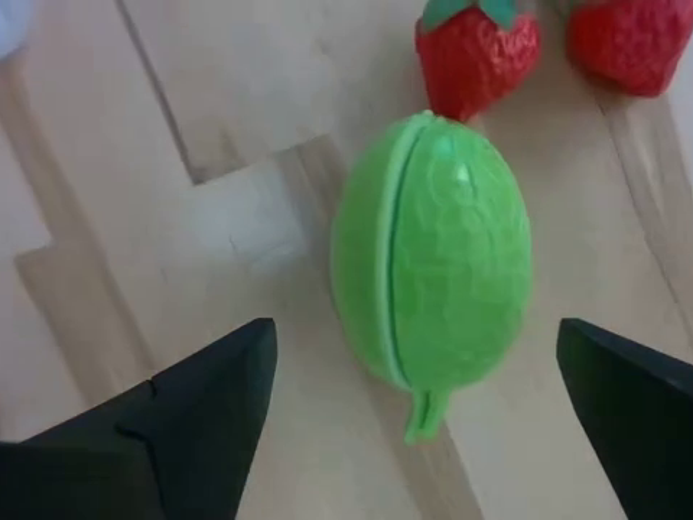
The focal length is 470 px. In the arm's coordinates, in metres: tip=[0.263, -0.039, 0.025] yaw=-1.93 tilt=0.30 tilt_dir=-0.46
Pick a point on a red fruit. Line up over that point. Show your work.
Red fruit: at (630, 35)
Where the gripper would land: (431, 337)
Offset right in the image: about 0.053 m
Offset up in the image: about 0.075 m
Image right, in the arm's axes = (cos(yaw), sin(yaw)) = (cos(-1.93), sin(-1.93)) = (-0.352, -0.936)
Image up, in the arm's axes = (-sin(yaw), cos(yaw)) = (0.936, -0.352)
Move = offset right * image right + offset up * image up = 0.053 * (-0.352, -0.936) + 0.075 * (0.936, -0.352) = (0.052, -0.076) m
Target = tip + move = (0.263, -0.039) + (0.052, -0.076) = (0.315, -0.115) m
Length of the move = sqrt(0.052^2 + (-0.076)^2) = 0.092 m
Lined up before moving (within 0.02 m)? 0.092 >= 0.02, so no
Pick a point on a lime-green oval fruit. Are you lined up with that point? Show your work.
Lime-green oval fruit: at (432, 246)
Where the gripper would land: (431, 337)
Offset right in the image: about 0.000 m
Offset up in the image: about 0.021 m
Image right, in the arm's axes = (cos(yaw), sin(yaw)) = (cos(-1.93), sin(-1.93)) = (-0.352, -0.936)
Image up, in the arm's axes = (-sin(yaw), cos(yaw)) = (0.936, -0.352)
Move = offset right * image right + offset up * image up = 0.000 * (-0.352, -0.936) + 0.021 * (0.936, -0.352) = (0.020, -0.007) m
Target = tip + move = (0.263, -0.039) + (0.020, -0.007) = (0.283, -0.046) m
Length of the move = sqrt(0.020^2 + (-0.007)^2) = 0.021 m
Lined up (within 0.02 m)? 0.021 >= 0.02, so no
